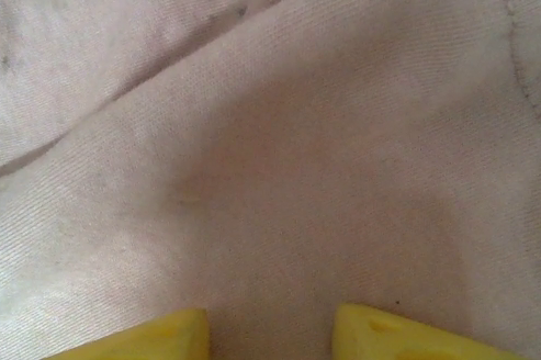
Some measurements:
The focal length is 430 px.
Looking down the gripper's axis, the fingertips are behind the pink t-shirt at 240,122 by 2.5 centimeters.
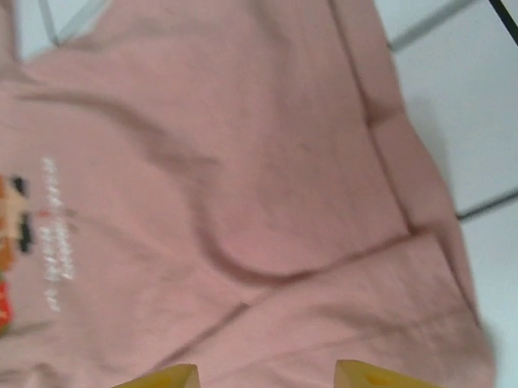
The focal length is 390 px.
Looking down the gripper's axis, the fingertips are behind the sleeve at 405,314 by 9.2 centimeters.
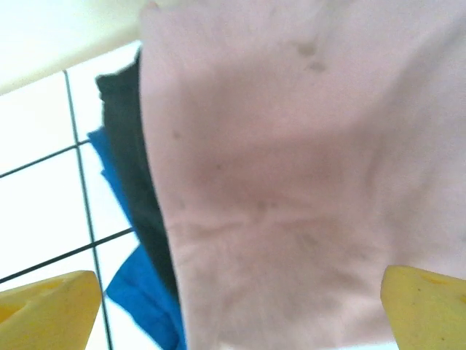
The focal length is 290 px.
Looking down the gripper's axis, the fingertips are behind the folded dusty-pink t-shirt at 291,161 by 8.9 centimeters.
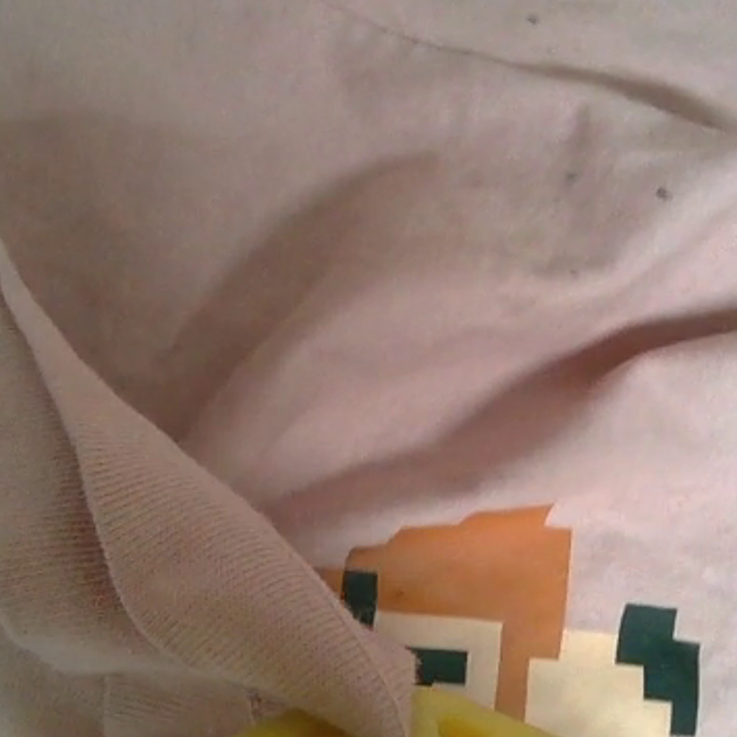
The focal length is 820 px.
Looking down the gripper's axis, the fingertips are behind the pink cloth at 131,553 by 0.6 centimeters.
